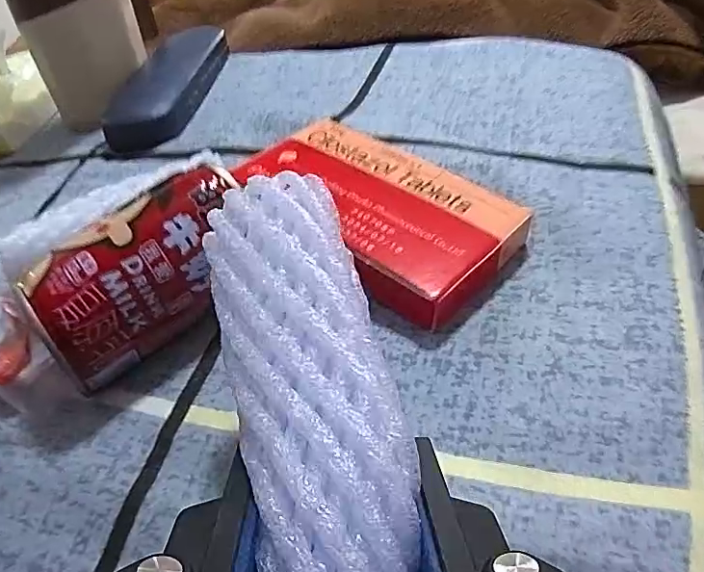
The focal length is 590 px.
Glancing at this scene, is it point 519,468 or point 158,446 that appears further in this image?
point 158,446

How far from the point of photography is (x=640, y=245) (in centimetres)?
20.2

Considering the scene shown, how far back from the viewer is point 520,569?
7.6cm

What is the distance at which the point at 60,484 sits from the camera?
6.64 inches

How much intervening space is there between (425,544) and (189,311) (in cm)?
13.1

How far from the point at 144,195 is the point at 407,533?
15.1 cm

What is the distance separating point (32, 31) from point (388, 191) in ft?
0.930

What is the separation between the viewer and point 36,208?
30.9 centimetres

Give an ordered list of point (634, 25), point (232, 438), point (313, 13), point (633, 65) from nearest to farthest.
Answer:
1. point (232, 438)
2. point (633, 65)
3. point (634, 25)
4. point (313, 13)

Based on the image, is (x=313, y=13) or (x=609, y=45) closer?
(x=609, y=45)

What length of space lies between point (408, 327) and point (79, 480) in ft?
0.389

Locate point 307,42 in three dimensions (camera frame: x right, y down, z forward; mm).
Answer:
(-40, -229, 526)

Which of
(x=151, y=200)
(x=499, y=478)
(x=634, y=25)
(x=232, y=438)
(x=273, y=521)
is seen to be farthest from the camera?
(x=634, y=25)

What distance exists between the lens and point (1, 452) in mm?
182

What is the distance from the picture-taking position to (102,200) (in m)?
0.233

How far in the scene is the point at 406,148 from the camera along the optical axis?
0.267 m

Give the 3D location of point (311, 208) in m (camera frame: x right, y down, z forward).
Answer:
(-0.009, -0.018, 0.135)

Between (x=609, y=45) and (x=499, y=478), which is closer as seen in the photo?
(x=499, y=478)

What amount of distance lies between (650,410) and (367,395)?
9.8 cm

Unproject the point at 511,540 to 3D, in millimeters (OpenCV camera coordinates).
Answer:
(40, 63, 134)

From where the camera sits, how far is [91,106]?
0.369 meters

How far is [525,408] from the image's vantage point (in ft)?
0.531

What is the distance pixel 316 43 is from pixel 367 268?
0.397 meters
